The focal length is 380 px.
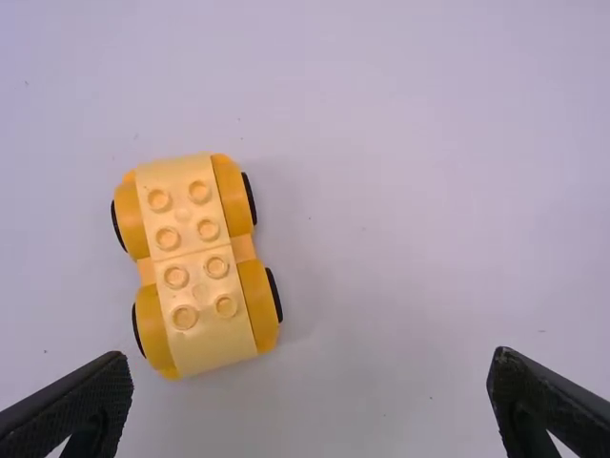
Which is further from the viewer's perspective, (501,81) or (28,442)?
(501,81)

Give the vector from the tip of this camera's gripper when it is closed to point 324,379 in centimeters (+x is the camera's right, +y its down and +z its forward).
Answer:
(0.8, 3.7, 8.9)

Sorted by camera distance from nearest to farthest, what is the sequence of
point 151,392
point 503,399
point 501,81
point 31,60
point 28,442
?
point 28,442 → point 503,399 → point 151,392 → point 31,60 → point 501,81

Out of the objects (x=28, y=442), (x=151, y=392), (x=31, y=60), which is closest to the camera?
(x=28, y=442)

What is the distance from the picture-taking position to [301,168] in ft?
0.668

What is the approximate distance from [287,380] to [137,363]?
2.77 inches

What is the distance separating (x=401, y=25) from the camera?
233 millimetres

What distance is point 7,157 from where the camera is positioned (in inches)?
7.14

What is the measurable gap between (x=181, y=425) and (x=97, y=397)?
0.103m

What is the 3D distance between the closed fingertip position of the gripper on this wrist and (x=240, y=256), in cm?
7.8

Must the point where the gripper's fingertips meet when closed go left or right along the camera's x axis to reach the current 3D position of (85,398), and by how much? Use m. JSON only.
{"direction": "left", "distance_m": 0.046}

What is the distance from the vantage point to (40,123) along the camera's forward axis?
187mm

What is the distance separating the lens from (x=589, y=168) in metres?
0.234

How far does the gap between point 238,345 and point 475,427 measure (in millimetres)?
133

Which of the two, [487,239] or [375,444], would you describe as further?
[487,239]

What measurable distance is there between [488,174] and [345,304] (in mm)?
117

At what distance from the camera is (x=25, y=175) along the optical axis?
181 millimetres

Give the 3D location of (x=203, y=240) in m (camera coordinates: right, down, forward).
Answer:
(-0.041, 0.003, 0.149)

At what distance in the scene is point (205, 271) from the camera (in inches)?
5.70

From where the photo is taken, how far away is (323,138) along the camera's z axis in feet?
0.686

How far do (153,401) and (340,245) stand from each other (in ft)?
0.381

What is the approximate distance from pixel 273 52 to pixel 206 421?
0.649ft

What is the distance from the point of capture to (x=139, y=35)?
205 millimetres

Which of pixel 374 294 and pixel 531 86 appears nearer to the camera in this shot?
pixel 374 294

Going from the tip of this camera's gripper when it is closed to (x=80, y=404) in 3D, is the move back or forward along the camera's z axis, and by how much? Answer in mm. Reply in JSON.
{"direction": "back", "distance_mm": 19}

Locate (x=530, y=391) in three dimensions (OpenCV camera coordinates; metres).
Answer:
(0.046, 0.033, 0.077)

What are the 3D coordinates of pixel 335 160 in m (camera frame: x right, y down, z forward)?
(0.016, -0.040, 0.208)
